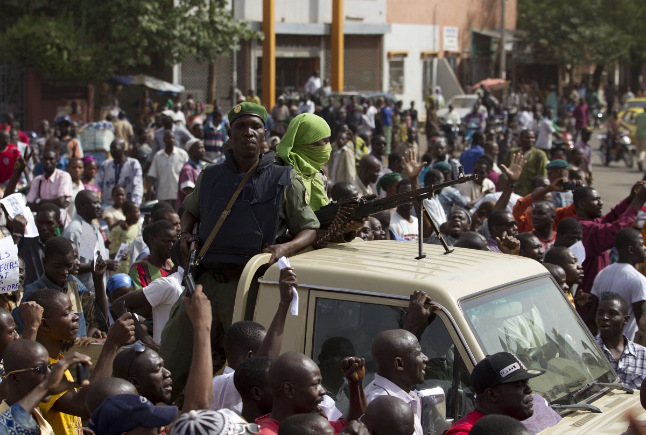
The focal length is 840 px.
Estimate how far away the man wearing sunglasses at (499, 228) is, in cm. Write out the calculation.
Opposite edges: (500, 209), (500, 252)
True span ≈ 37.7 cm
Apparent span = 252 − 209 = 43 px
Distance from the camera = focal length × true span ÷ apparent span = 840 × 37.7 ÷ 43 = 736.5 cm
